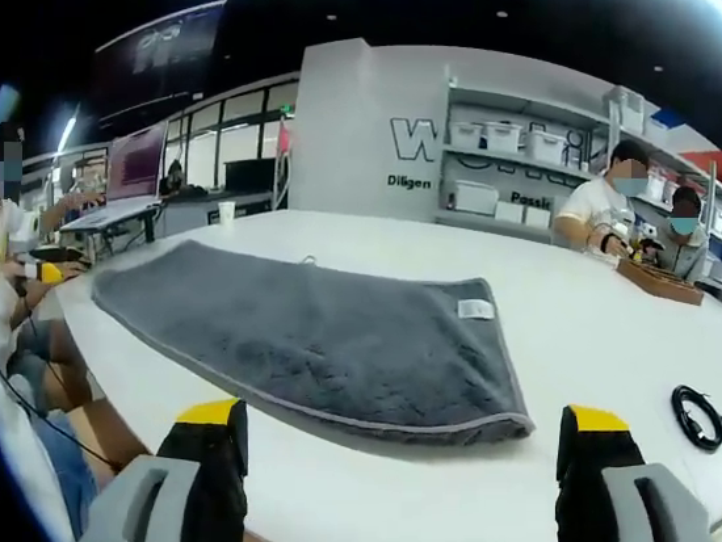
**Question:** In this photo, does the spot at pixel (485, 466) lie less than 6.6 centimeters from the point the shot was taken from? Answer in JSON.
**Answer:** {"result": false}

